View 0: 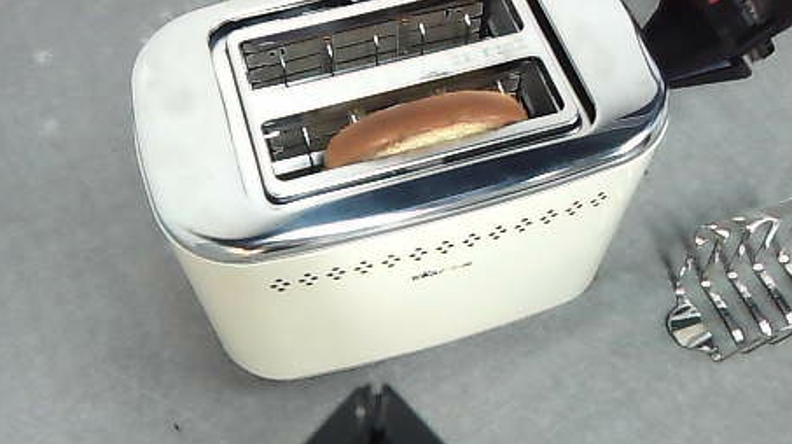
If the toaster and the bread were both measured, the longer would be the toaster.
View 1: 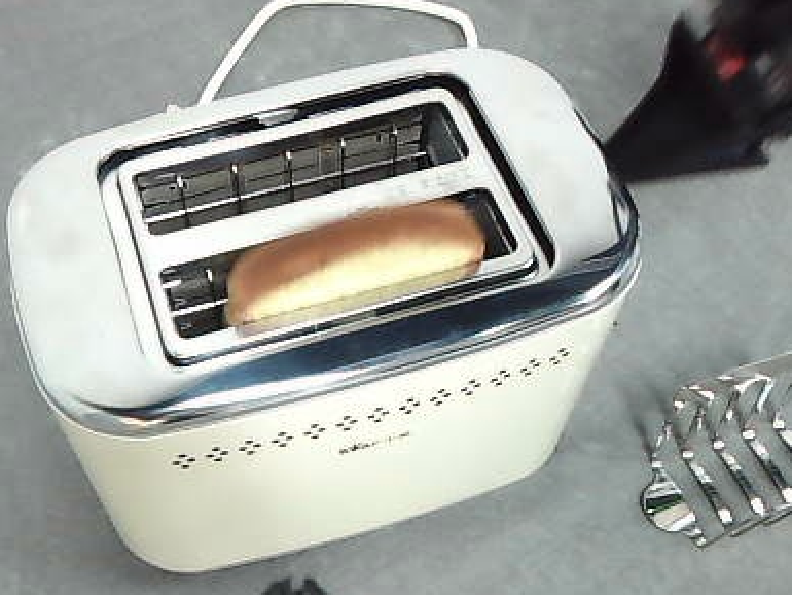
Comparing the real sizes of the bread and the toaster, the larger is the toaster.
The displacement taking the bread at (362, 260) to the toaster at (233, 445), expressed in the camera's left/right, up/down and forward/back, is 5.0 cm to the left, 7.1 cm down and 1.1 cm forward.
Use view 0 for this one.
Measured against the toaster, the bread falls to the right in the image.
